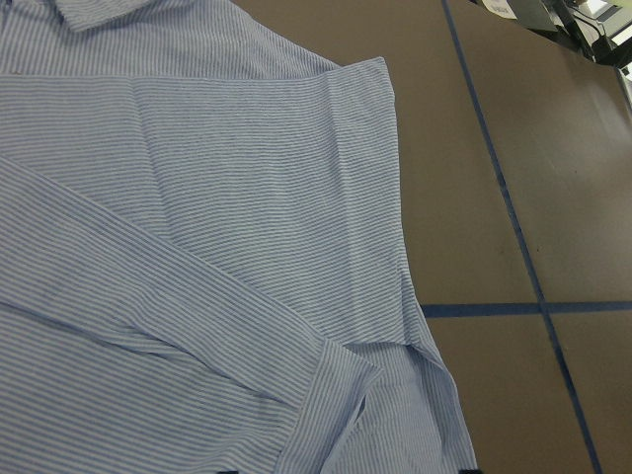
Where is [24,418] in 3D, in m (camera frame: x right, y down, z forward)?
(-0.120, 0.073, 0.187)

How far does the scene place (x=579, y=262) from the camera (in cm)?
46.8

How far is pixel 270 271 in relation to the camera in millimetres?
279

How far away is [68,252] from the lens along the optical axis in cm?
22.5

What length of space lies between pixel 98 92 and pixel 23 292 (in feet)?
0.41

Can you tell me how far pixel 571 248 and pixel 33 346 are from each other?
473mm

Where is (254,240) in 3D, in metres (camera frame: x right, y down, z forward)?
(-0.038, 0.000, 0.282)

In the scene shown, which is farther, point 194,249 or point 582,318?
point 582,318

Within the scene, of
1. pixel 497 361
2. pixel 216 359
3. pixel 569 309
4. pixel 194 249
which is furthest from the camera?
pixel 569 309

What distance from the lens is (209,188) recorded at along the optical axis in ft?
0.92

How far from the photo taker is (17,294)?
0.20 metres

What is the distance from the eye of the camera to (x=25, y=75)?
247mm

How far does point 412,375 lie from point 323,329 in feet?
0.23

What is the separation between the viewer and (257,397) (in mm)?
234

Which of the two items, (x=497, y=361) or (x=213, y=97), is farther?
(x=497, y=361)

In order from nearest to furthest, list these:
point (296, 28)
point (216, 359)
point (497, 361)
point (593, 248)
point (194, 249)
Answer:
point (216, 359)
point (194, 249)
point (497, 361)
point (296, 28)
point (593, 248)

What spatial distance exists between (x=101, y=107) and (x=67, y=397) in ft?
0.53

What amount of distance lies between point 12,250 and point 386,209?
0.23m

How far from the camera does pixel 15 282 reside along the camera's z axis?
0.21 metres

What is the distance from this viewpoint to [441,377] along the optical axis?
0.990 feet

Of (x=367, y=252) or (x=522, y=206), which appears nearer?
(x=367, y=252)

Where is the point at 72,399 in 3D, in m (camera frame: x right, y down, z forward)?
(-0.105, 0.069, 0.198)

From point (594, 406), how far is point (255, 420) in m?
0.32
